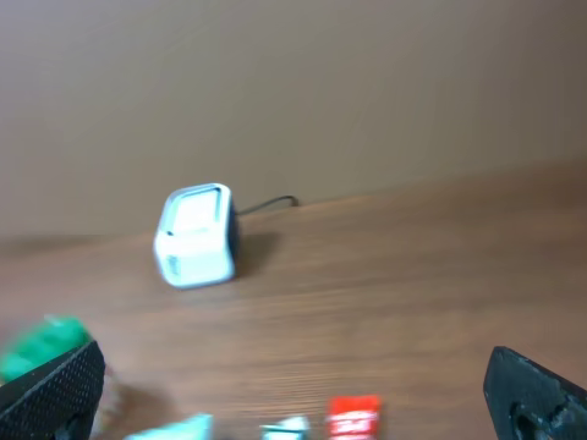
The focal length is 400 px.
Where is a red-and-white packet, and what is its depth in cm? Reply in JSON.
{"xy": [354, 411], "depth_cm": 27.7}
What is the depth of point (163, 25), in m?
0.541
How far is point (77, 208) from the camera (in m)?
0.706
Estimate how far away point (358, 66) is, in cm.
54.0
